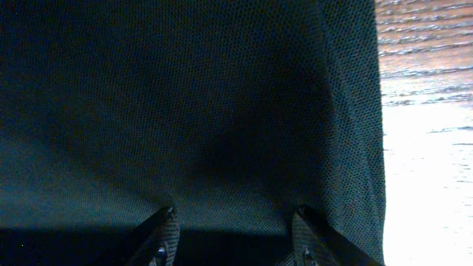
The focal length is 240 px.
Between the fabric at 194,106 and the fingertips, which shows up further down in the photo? The fingertips
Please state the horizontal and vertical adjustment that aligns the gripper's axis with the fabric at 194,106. Left by 0.014m, up by 0.044m
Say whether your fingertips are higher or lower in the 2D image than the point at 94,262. Higher
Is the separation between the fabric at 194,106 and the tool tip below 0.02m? No
